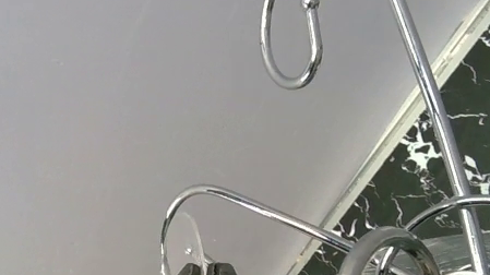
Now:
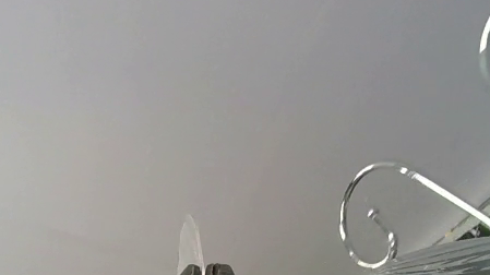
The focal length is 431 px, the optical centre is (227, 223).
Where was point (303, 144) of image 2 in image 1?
[136, 193]
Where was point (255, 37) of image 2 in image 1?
[54, 84]
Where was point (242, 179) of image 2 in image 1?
[77, 243]
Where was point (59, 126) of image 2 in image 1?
out of view
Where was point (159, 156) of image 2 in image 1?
out of view
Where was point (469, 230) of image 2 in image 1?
[316, 250]
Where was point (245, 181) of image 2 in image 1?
[80, 245]
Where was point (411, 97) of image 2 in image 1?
[233, 131]
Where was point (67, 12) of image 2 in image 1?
out of view
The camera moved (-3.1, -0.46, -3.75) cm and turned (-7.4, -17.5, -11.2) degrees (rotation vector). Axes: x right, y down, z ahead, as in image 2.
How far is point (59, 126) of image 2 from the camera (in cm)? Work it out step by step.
Match in image 1: out of view, so can't triangulate
Depth ≈ 47.0 cm
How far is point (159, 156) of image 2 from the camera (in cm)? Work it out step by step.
Match in image 1: out of view, so can't triangulate
Depth ≈ 50.8 cm
